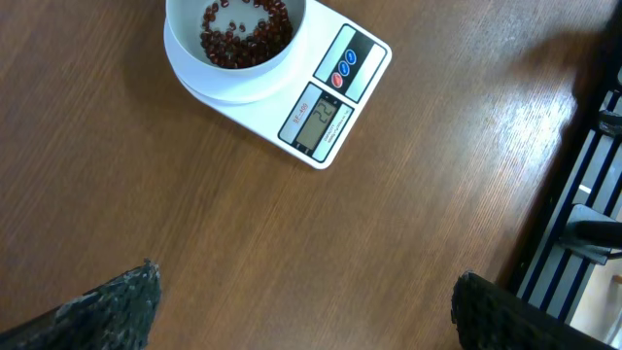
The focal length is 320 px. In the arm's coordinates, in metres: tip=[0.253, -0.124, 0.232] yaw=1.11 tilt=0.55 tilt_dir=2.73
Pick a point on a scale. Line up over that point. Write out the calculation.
Scale: at (296, 103)
Where the gripper would land: (317, 227)
Offset right in the picture ≈ -0.022 m
Offset up in the picture ≈ 0.128 m
Picture right, in the arm's axes = (cos(yaw), sin(yaw)) = (cos(1.11), sin(1.11)) = (0.445, 0.896)
Picture up, in the arm's axes = (-sin(yaw), cos(yaw)) = (-0.896, 0.445)
Move = offset right * picture right + offset up * picture up = -0.022 * (0.445, 0.896) + 0.128 * (-0.896, 0.445) = (-0.124, 0.037) m
Goal = tip + move = (0.253, -0.124) + (-0.124, 0.037) = (0.129, -0.087) m
Distance to move = sqrt((-0.124)^2 + 0.037^2) = 0.129 m
Lined up to begin with (within 0.02 m)? 0.129 >= 0.02, so no
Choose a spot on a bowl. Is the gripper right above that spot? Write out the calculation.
Bowl: at (182, 18)
Where the gripper would land: (317, 227)
Offset right in the picture ≈ -0.125 m
Offset up in the picture ≈ 0.193 m
Picture right, in the arm's axes = (cos(yaw), sin(yaw)) = (cos(1.11), sin(1.11)) = (0.445, 0.896)
Picture up, in the arm's axes = (-sin(yaw), cos(yaw)) = (-0.896, 0.445)
Move = offset right * picture right + offset up * picture up = -0.125 * (0.445, 0.896) + 0.193 * (-0.896, 0.445) = (-0.229, -0.026) m
Goal = tip + move = (0.253, -0.124) + (-0.229, -0.026) = (0.024, -0.150) m
Distance to move = sqrt((-0.229)^2 + (-0.026)^2) = 0.230 m
Lined up (within 0.02 m)? 0.230 >= 0.02, so no
